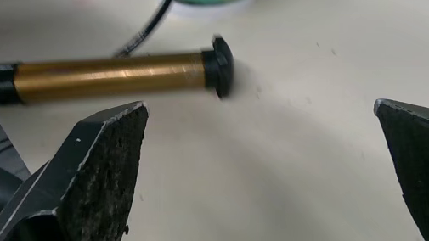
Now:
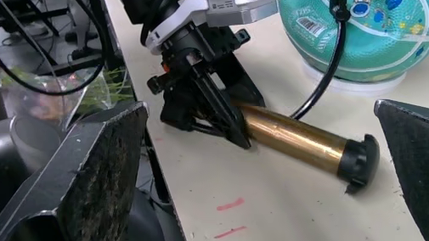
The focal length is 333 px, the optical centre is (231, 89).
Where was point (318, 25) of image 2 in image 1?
out of view
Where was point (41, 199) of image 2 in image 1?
on the gripper
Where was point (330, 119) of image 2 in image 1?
[189, 43]
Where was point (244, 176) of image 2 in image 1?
hidden
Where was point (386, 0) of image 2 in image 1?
out of view
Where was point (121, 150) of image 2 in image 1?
on the gripper
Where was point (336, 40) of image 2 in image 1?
out of view
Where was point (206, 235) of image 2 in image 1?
hidden
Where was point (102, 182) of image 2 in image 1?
on the gripper
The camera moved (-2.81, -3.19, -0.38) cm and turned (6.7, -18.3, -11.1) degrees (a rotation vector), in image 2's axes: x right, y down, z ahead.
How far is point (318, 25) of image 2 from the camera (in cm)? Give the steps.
In image 1: out of view, so can't triangulate
Depth ≈ 32.0 cm
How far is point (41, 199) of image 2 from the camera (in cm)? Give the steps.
In image 1: it moves with the camera, so can't triangulate
Depth ≈ 5.7 cm
